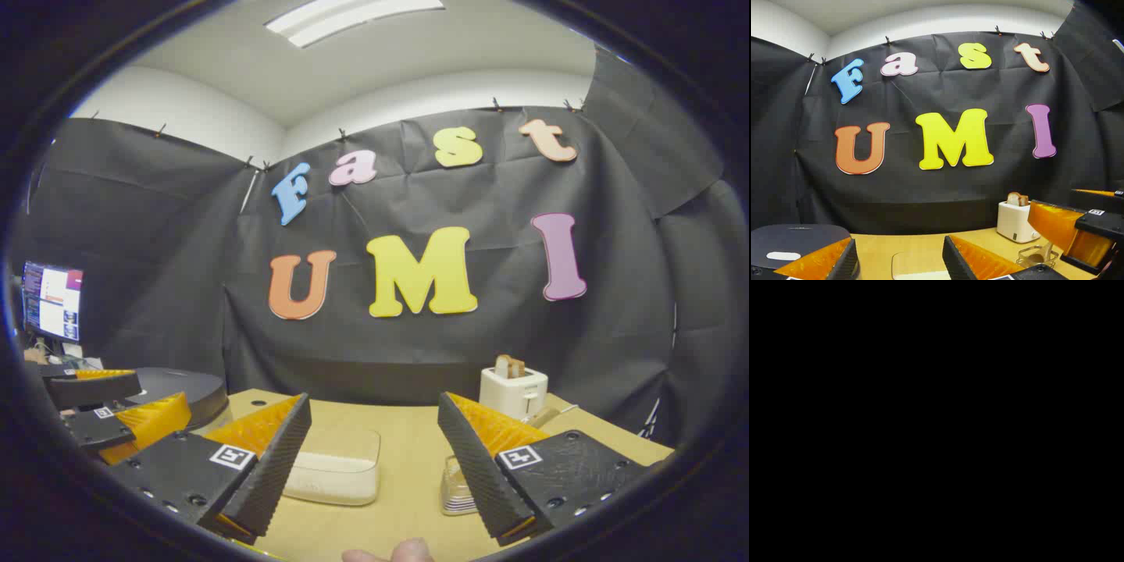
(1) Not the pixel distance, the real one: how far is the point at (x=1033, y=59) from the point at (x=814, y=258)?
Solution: 111.1 cm
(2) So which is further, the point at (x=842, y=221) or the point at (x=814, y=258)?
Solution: the point at (x=842, y=221)
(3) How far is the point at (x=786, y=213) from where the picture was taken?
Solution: 62.0 cm
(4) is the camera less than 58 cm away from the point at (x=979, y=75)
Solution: no
